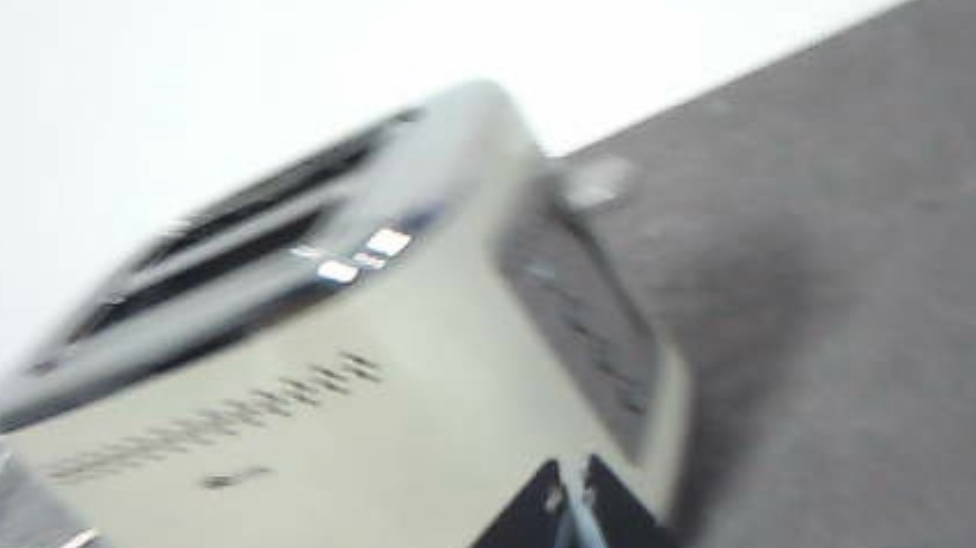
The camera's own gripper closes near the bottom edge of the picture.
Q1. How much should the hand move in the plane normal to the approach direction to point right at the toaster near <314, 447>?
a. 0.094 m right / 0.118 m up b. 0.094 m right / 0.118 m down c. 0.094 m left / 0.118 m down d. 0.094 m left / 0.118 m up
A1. c.

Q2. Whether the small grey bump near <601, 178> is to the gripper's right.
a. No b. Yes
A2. b.

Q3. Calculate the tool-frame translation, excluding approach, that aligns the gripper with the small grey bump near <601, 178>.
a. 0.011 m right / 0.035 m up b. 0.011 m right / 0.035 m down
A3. b.

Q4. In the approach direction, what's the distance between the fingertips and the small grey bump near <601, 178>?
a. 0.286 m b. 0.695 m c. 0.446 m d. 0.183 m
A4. a.

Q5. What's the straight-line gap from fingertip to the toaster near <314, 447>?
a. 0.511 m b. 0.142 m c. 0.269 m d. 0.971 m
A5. c.

